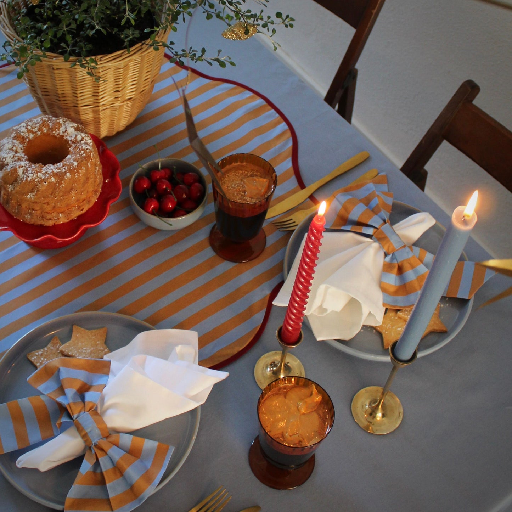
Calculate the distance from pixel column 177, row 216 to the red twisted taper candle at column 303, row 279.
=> 40.3 cm
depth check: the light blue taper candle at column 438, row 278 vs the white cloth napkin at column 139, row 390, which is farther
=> The white cloth napkin
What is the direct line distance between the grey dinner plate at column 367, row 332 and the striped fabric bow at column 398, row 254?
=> 12.4 cm
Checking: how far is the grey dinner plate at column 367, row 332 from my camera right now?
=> 108.9 cm
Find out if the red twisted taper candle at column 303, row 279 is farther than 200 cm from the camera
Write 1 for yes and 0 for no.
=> 0
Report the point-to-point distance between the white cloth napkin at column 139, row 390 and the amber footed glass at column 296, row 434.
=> 20.2 cm
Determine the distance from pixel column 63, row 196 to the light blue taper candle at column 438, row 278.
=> 56.2 cm
